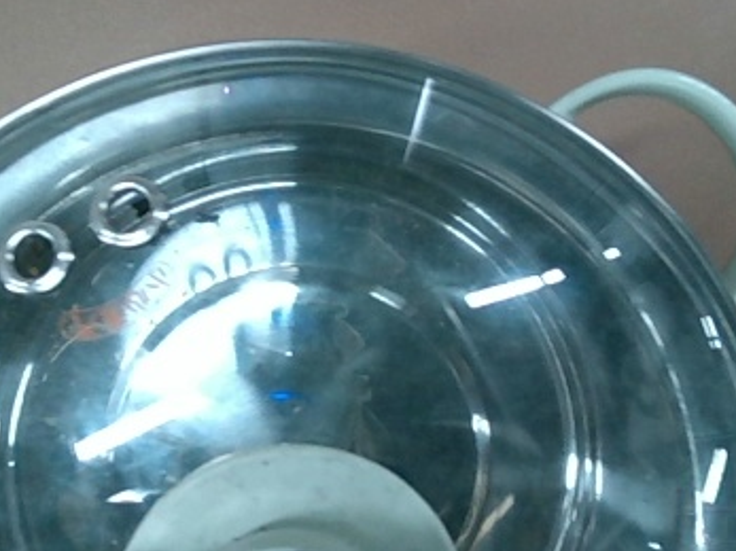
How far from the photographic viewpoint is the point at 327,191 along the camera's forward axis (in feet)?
0.65

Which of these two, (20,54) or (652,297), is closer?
(652,297)

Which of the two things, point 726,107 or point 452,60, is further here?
point 452,60

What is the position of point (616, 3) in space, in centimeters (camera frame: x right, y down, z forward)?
(9.9, -10.8, 33.1)

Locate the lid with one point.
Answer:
(550, 325)

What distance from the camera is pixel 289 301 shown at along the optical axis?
0.20 m

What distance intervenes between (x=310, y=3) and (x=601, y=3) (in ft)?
0.38

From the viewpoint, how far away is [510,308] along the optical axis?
20.4 centimetres

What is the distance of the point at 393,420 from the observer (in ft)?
0.67

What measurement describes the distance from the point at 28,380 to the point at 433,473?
10.2 cm

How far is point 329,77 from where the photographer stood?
0.608 feet

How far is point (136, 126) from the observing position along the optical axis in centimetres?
18.5

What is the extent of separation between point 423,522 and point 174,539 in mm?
48

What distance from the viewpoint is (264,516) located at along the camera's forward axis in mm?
154

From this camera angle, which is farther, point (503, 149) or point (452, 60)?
point (452, 60)

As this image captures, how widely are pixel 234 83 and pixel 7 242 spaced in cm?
6.3

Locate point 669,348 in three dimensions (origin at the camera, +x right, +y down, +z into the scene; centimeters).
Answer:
(7.2, 1.8, 19.9)

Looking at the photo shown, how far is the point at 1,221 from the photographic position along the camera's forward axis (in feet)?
0.60
